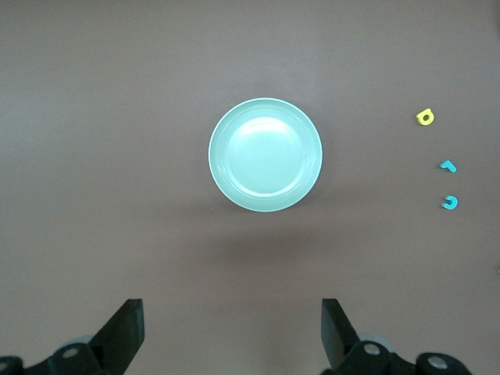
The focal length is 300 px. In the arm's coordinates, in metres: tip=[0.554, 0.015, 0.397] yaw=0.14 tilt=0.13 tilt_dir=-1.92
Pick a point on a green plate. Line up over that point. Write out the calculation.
Green plate: pixel (264, 148)
Spot straight below the gripper: (260, 180)
Offset right in the picture ≈ 0.008 m
Offset up in the picture ≈ 0.056 m
Picture right, in the arm's axes = (cos(yaw), sin(yaw)) = (cos(0.14), sin(0.14)) = (0.990, 0.140)
Picture up, in the arm's axes = (-sin(yaw), cos(yaw)) = (-0.140, 0.990)
Move = offset right × picture right + offset up × picture up = 0.008 × (0.990, 0.140) + 0.056 × (-0.140, 0.990) = (0.000, 0.057) m
Goal = tip + move = (0.554, 0.015) + (0.000, 0.057) = (0.554, 0.072) m
Length of the move = √(0.000² + 0.057²) = 0.057 m
Lined up before moving (within 0.02 m)? 0.057 ≥ 0.02, so no
